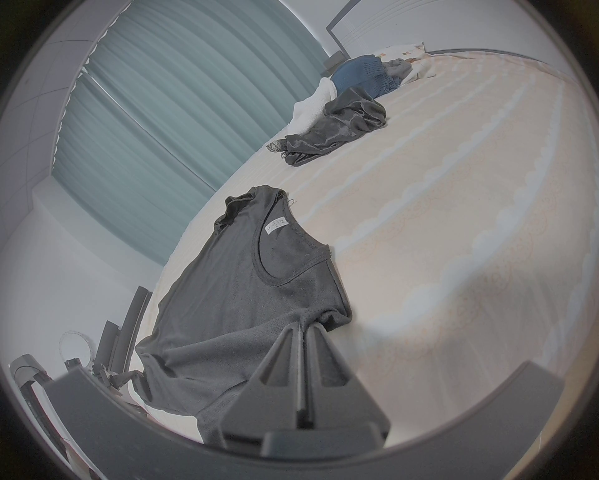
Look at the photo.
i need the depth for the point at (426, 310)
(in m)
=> About 0.075m.
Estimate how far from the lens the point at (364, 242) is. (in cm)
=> The point at (364, 242) sits about 13.1cm away.
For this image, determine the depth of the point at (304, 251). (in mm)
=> 162mm from the camera.
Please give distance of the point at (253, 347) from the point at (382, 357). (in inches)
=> I'd say 4.1in.
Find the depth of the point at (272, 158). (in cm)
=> The camera is 54.6cm from the point at (272, 158).
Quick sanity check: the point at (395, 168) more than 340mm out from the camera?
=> no
